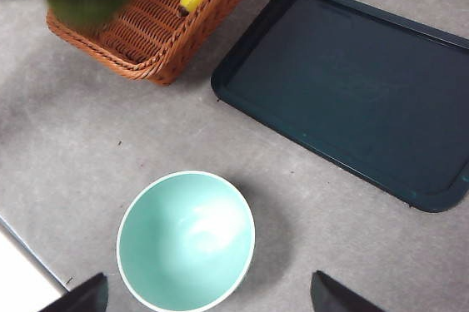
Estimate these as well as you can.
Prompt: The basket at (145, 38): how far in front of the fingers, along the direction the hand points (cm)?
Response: The basket at (145, 38): 39.4 centimeters.

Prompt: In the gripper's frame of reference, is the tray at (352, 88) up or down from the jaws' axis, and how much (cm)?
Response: The up/down offset of the tray at (352, 88) from the tool axis, in the tool frame, is 3.5 centimeters up.

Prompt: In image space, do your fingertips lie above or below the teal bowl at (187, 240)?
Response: In the image, the fingertips are below the teal bowl at (187, 240).

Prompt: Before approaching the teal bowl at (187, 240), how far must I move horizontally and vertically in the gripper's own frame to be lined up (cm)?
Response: Go 2.2 centimeters to the left and 10.1 centimeters down.

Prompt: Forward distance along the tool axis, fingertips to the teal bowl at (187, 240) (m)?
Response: 0.217 meters more.

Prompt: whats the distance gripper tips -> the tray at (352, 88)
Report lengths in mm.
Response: Close to 312 millimeters.

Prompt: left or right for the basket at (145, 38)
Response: Confirmed: left.

